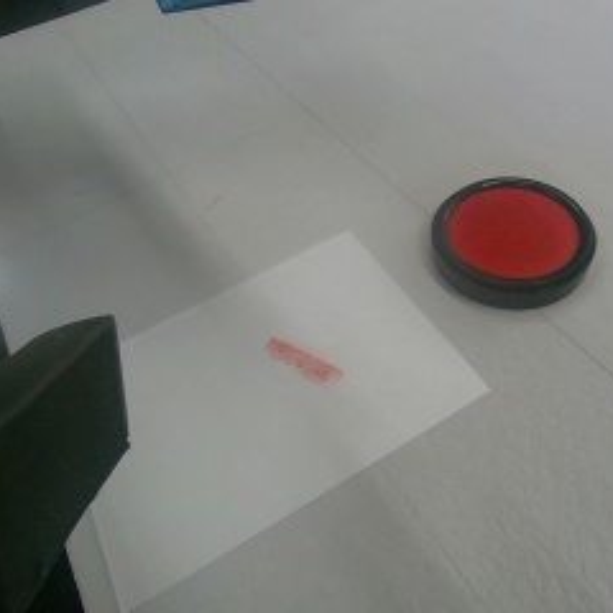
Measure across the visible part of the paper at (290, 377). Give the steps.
True size ≈ 14.1 cm
Opposite edges: (103, 492), (410, 304)
Size in pixels = sqrt((410 - 103)^2 + (492 - 304)^2) = 360 px
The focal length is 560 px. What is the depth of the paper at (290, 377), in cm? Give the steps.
Depth = focal length * true size / size in pixels = 560 * 14.1 / 360 = 21.9 cm
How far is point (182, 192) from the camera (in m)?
0.301
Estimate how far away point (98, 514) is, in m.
0.199
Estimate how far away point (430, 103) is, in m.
0.324
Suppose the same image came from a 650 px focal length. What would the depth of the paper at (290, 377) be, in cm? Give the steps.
Depth = focal length * true size / size in pixels = 650 * 14.1 / 360 = 25.5 cm
